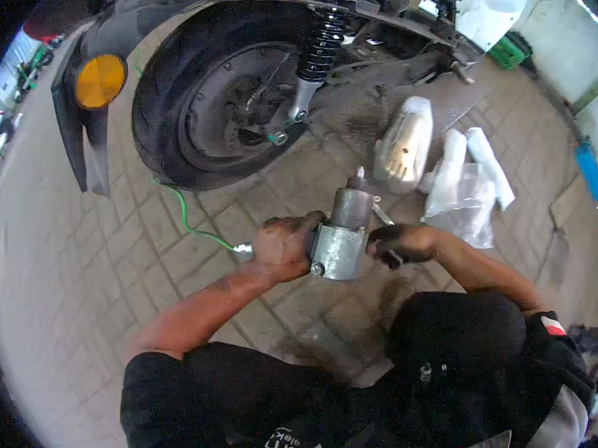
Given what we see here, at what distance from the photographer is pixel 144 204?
2.248ft

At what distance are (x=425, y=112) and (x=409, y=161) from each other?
0.286 metres

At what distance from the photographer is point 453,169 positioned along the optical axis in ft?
2.043

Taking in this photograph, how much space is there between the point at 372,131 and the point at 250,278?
65.2 cm

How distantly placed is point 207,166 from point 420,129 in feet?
2.252

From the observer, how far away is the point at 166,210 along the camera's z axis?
67.3 cm

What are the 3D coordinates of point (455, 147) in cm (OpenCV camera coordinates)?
(55.0, -27.2, 64.3)

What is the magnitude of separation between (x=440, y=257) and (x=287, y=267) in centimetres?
25.7

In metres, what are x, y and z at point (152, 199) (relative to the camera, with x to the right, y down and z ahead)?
(-0.519, -0.084, 0.692)

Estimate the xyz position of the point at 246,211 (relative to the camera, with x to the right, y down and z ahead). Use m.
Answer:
(-0.160, -0.039, 0.691)

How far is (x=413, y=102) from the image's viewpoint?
2.352ft

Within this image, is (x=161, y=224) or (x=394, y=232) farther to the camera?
(x=161, y=224)

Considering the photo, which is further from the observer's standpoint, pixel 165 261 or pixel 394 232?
pixel 165 261

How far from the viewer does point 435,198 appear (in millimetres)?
632

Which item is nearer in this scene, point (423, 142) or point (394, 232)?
point (394, 232)

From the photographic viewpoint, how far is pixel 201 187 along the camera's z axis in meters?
0.517

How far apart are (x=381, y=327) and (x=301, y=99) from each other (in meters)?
0.596

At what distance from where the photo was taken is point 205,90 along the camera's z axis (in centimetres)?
30.5

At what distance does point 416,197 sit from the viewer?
2.171ft

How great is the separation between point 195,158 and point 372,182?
509mm

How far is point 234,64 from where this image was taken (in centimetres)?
29.5
